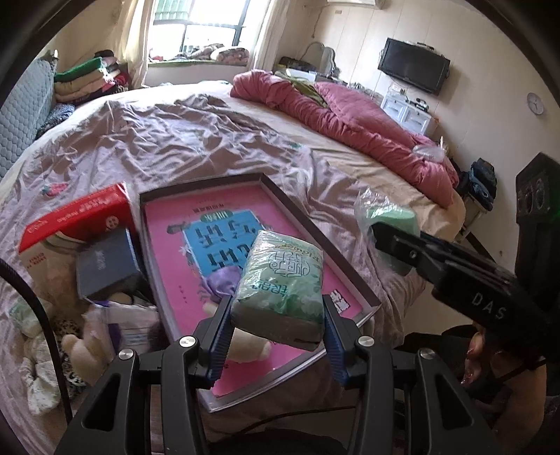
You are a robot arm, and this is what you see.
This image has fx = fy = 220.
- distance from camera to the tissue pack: 10 cm
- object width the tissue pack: 4 cm
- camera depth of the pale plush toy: 16 cm
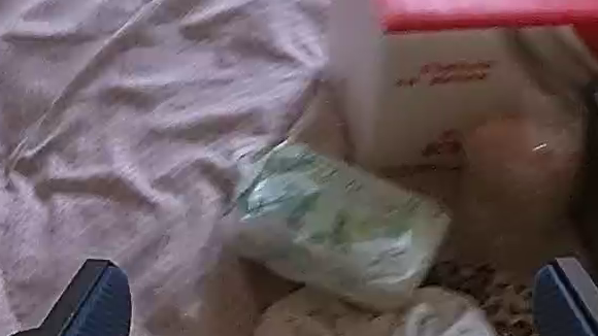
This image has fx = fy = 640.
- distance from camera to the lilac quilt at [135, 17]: 31 cm
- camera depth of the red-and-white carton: 24 cm
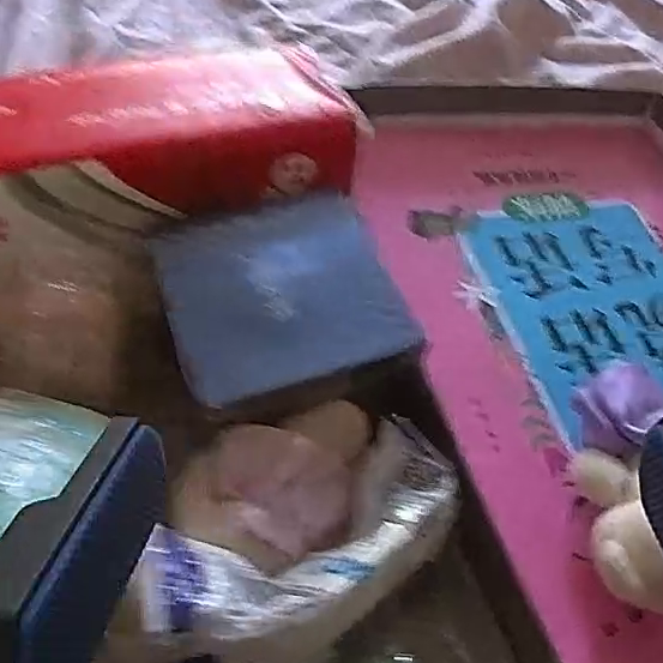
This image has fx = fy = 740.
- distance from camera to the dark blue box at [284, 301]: 23 cm
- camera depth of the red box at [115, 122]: 24 cm
